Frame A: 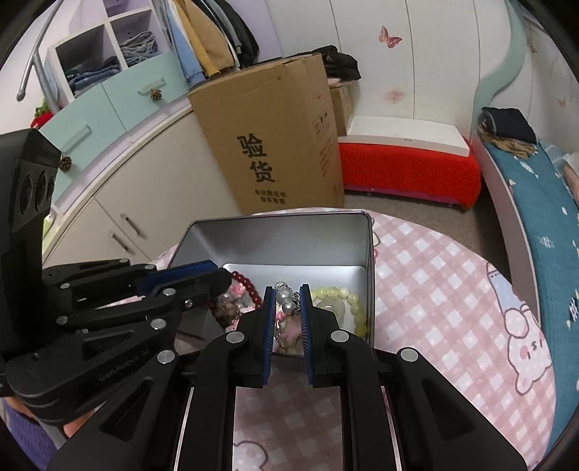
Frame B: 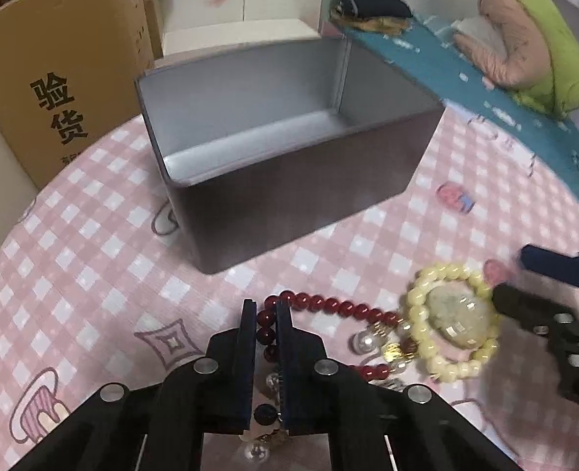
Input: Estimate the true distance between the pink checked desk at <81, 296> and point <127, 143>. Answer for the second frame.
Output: 5 inches
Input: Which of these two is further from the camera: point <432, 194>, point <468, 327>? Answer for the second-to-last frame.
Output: point <432, 194>
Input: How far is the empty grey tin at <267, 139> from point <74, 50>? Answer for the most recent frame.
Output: 25 inches
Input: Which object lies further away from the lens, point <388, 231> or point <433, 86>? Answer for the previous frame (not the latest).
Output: point <433, 86>
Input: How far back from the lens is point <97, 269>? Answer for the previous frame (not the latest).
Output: 4 inches
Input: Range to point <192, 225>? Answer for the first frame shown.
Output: 7 inches
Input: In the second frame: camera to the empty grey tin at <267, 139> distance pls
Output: 8 inches
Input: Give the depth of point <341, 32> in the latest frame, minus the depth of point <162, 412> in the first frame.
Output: 42 inches
